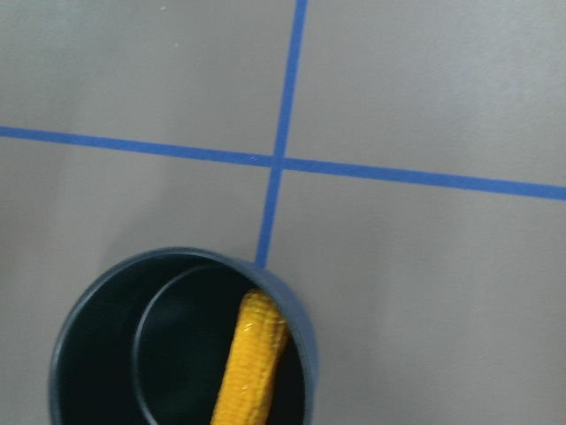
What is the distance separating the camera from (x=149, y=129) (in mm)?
371

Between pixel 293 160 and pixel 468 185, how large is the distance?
139 millimetres

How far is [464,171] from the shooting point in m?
0.314

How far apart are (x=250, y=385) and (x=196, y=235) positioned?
131 millimetres

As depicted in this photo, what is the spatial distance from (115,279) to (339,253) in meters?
0.166

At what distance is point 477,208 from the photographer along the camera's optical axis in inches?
12.20

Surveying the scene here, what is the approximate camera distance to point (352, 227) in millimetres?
326

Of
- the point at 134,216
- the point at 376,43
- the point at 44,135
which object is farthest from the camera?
the point at 44,135

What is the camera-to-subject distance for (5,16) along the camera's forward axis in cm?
41.7

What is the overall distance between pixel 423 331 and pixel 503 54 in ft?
0.733

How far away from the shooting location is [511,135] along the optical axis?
0.311m

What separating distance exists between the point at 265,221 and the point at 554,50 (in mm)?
260

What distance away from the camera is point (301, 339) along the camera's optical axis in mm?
243

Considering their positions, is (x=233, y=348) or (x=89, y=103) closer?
(x=233, y=348)

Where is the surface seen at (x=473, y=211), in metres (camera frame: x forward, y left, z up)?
(0.310, -0.145, 0.000)

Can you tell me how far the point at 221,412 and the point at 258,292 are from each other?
87 mm

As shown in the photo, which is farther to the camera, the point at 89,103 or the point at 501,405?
the point at 89,103

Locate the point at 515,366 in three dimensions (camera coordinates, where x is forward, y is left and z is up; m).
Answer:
(0.293, -0.167, -0.112)

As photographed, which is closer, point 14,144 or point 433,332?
point 433,332

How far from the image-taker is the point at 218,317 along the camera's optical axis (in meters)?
0.337

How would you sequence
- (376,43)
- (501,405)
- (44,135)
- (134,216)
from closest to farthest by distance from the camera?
1. (501,405)
2. (376,43)
3. (134,216)
4. (44,135)

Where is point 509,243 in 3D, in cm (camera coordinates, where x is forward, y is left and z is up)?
(30.3, -16.8, -2.4)

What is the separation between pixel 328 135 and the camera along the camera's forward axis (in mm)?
338
